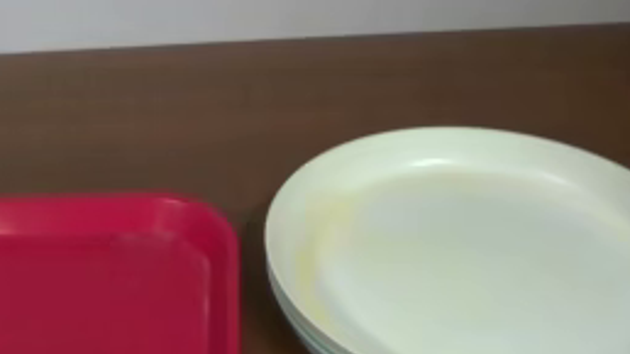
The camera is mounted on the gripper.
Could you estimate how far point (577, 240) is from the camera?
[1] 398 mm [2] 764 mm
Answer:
1
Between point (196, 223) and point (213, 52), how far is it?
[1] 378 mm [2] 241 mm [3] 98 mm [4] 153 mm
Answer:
2
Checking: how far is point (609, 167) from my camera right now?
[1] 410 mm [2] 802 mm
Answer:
1
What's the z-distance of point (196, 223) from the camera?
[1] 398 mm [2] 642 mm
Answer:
1
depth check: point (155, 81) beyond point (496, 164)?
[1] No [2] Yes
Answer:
2
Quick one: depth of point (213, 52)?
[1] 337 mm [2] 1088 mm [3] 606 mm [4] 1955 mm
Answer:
3
